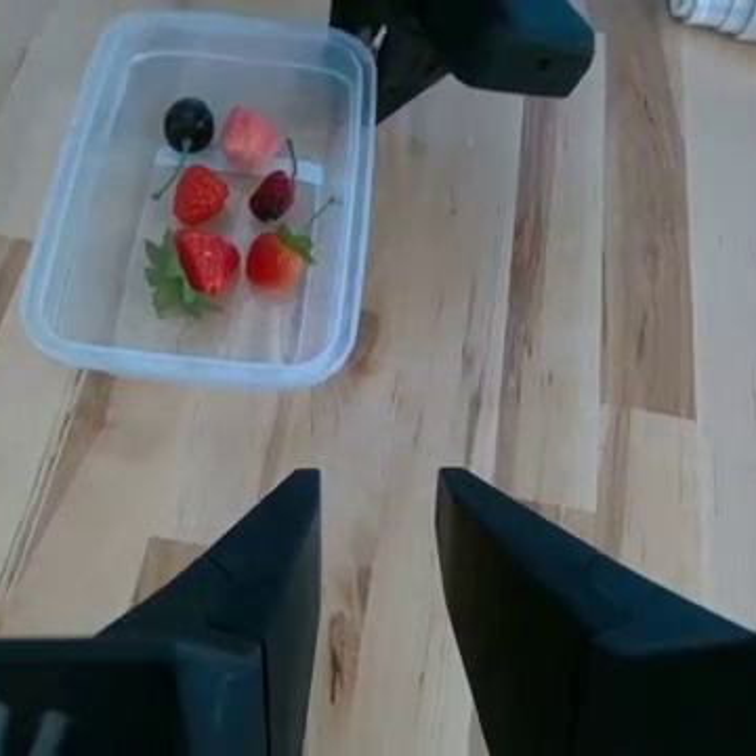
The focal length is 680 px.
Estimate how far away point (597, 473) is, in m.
0.287
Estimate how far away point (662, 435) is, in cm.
29.5
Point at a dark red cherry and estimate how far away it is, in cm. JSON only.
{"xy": [271, 198], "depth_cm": 30.5}
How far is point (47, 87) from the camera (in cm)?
33.8
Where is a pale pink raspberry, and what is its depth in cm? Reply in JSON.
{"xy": [250, 137], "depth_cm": 31.8}
